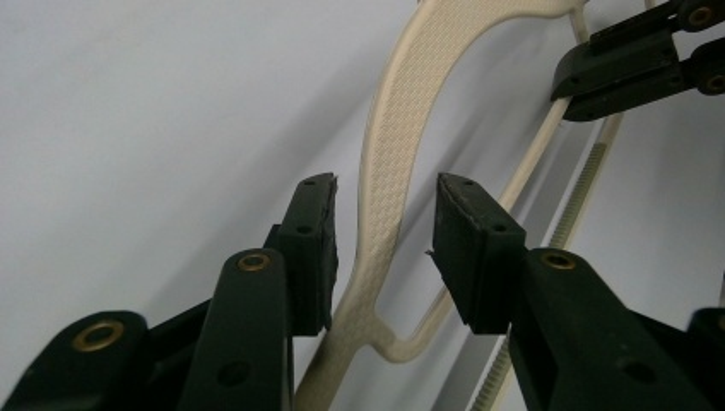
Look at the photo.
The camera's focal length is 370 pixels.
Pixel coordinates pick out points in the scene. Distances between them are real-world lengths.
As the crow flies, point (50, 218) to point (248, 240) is 73 mm.
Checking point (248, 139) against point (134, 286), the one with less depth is point (134, 286).
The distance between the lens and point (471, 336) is 161 mm.
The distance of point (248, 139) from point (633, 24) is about 160 mm.
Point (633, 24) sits 137 mm from the camera.
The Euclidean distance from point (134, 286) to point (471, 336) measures 137 mm.
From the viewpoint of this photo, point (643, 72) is 130 mm away.
